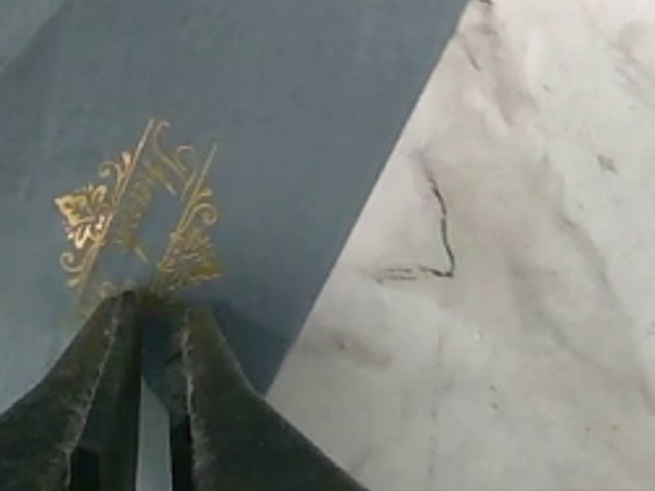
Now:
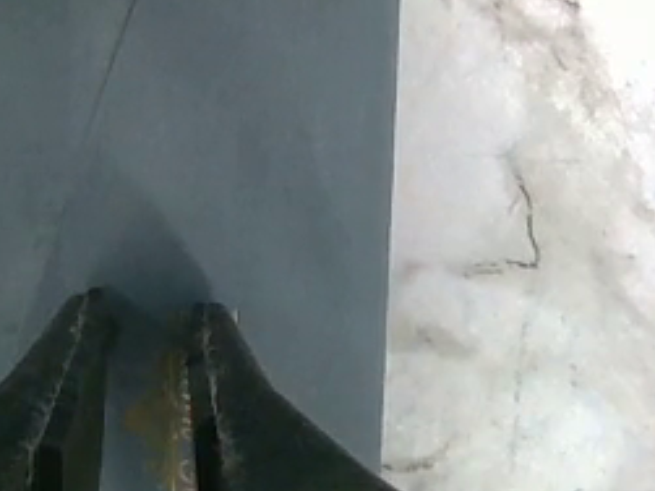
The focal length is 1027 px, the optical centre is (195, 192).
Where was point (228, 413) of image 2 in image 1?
on the gripper
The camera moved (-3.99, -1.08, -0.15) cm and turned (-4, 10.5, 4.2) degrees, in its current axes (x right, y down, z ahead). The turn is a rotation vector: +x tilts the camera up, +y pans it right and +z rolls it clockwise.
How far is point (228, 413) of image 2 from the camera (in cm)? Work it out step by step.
Same point in image 1: it moves with the camera, so can't triangulate
Depth by eye: about 10.1 cm
